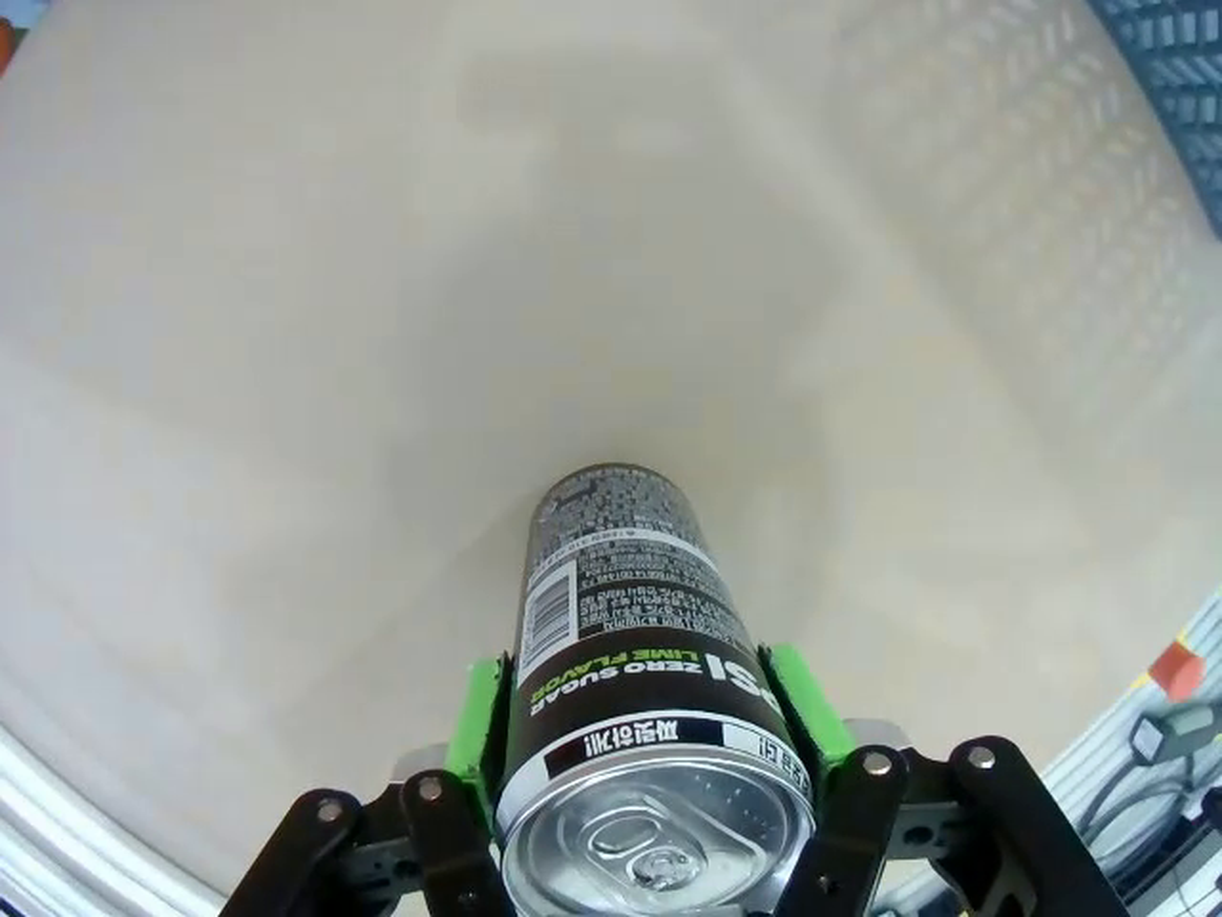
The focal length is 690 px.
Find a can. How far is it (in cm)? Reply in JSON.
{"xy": [655, 797], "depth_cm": 9.9}
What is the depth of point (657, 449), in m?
0.228
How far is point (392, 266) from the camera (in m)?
0.199
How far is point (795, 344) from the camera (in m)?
0.219
